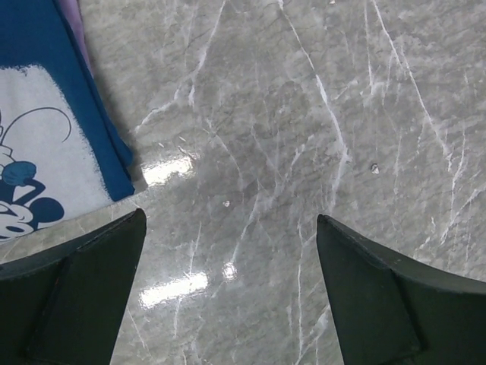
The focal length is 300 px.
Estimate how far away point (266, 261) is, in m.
0.335
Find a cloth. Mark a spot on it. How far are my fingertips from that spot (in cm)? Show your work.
Where the fingertips would meet: pixel (230, 219), depth ≈ 14.9 cm
Cloth: pixel (64, 157), depth ≈ 25.8 cm
Ahead = object depth - fingertip depth = 25.8 - 14.9 = 10.9 cm
Right of the fingertips ≈ -14.9 cm
Down from the fingertips ≈ -4.1 cm
Total distance = sqrt(ahead^2 + right^2 + down^2) = sqrt(10.9^2 + (-14.9)^2 + (-4.1)^2) = 18.9 cm
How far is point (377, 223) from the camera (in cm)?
34.9
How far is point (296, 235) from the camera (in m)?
0.337
